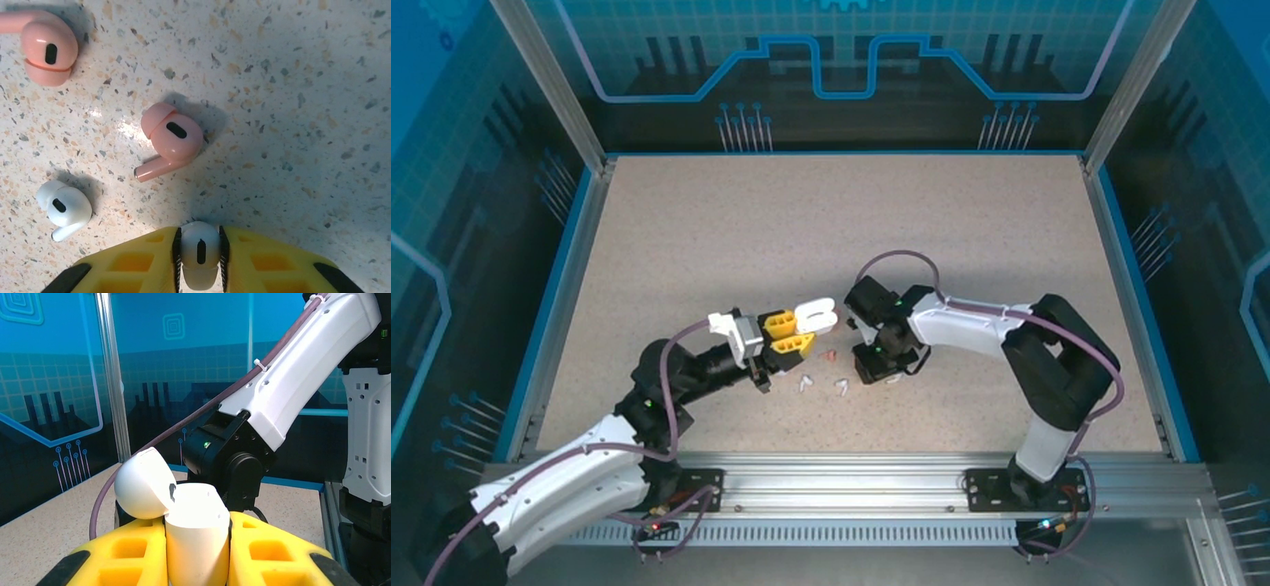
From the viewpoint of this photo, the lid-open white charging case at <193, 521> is 7.0 cm away.
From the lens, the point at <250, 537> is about 6.9 cm away.
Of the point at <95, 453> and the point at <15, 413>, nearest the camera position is the point at <15, 413>.
